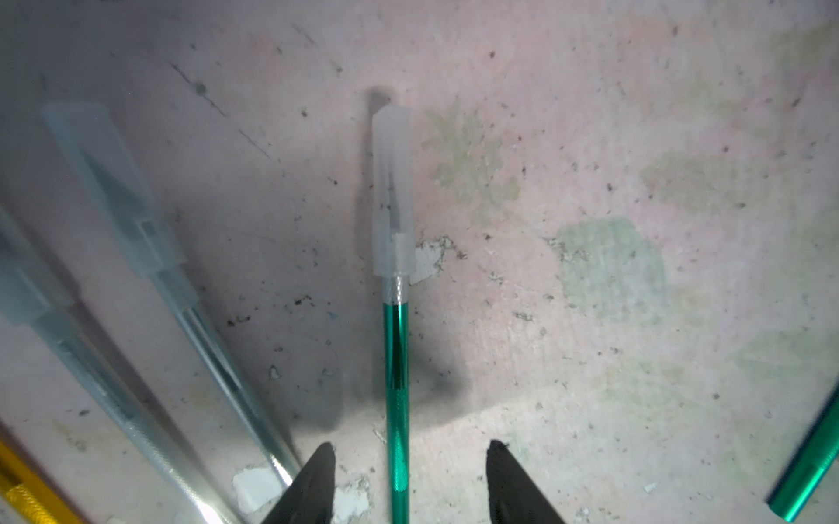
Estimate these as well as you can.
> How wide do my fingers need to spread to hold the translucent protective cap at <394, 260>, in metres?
0.011 m.
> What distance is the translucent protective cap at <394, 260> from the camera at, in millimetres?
87 mm.
